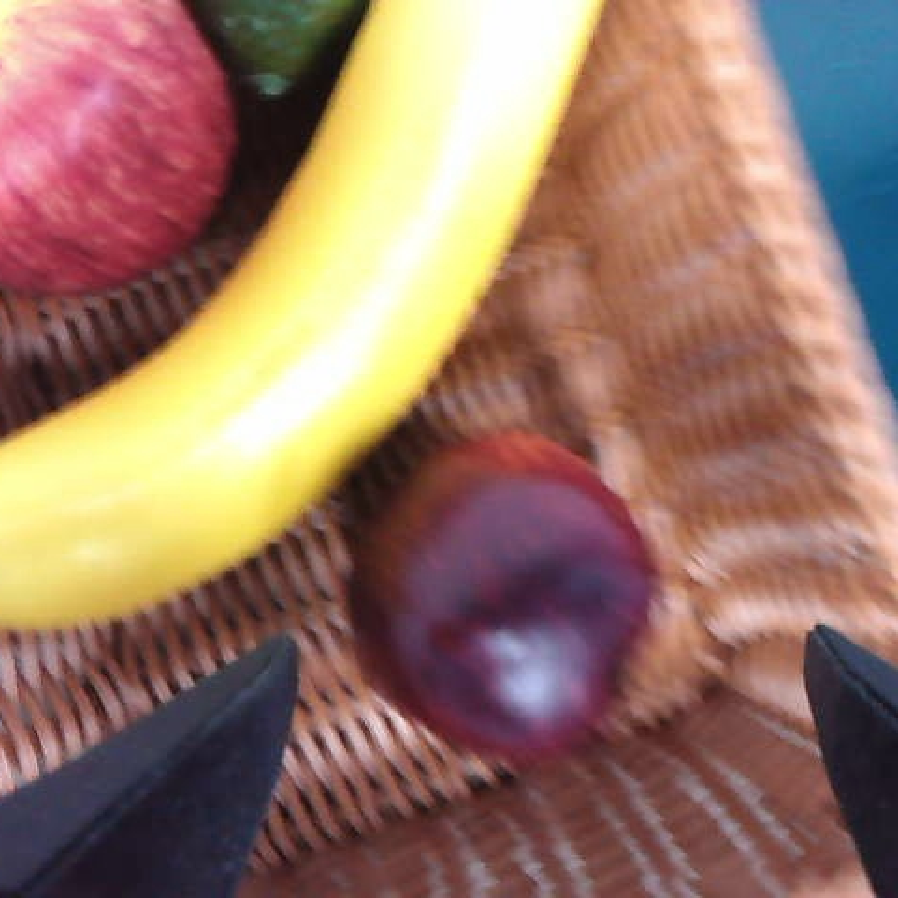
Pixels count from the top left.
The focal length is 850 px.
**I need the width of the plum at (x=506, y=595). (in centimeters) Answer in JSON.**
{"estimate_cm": 5.4}

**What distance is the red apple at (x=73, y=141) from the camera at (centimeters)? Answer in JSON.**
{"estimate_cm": 14.0}

